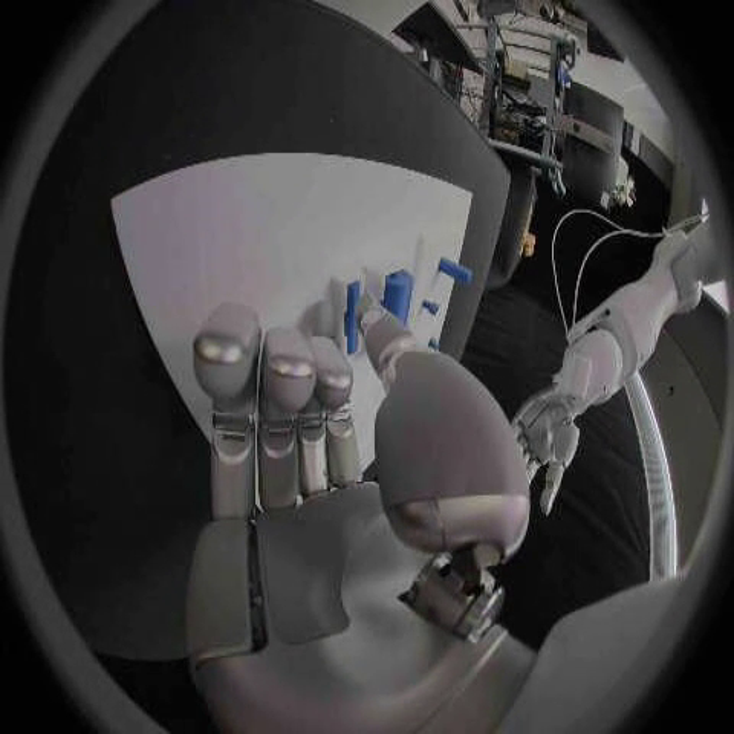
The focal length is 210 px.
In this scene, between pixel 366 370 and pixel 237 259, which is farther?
pixel 366 370

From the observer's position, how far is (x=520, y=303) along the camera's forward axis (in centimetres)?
212.1

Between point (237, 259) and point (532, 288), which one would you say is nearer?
point (237, 259)

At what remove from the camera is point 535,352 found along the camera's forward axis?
5.072 ft

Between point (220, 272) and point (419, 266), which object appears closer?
point (220, 272)

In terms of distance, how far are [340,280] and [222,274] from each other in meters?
0.080

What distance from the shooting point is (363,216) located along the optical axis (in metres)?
0.131

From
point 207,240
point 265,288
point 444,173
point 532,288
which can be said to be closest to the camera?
point 207,240

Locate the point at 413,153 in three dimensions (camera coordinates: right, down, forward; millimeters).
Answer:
(46, -148, 139)

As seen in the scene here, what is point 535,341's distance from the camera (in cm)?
164.8

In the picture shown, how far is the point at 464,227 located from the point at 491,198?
0.180m

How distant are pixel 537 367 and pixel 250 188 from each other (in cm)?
207.8

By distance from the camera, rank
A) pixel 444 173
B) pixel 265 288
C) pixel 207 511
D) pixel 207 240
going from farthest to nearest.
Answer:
pixel 444 173 → pixel 207 511 → pixel 265 288 → pixel 207 240

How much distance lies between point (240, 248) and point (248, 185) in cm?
2.5

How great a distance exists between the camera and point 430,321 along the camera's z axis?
304 millimetres

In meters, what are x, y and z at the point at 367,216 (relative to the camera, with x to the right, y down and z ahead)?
(0.005, -0.087, 0.134)

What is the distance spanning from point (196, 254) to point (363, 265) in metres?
0.114

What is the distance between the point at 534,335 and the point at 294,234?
2478 mm

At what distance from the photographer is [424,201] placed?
0.561ft

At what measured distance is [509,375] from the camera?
1.331m

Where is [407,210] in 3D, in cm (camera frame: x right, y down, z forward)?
(4.1, -11.1, 16.0)

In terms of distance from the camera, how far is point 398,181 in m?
0.139

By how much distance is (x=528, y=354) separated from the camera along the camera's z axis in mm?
1510
